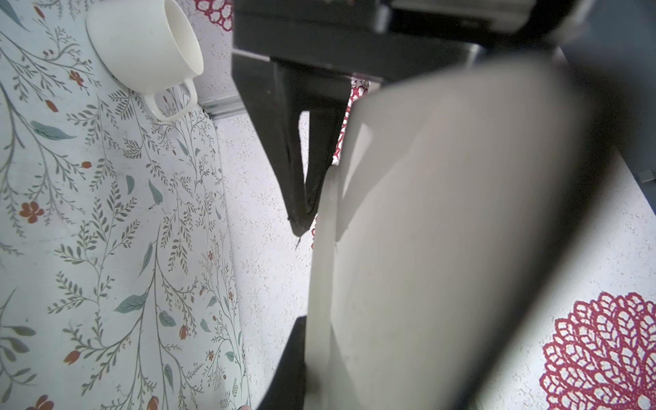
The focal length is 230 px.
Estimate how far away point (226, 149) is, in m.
0.59
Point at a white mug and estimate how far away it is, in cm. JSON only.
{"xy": [142, 36], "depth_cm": 25.5}
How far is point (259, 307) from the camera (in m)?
0.52
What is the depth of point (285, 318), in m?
0.51
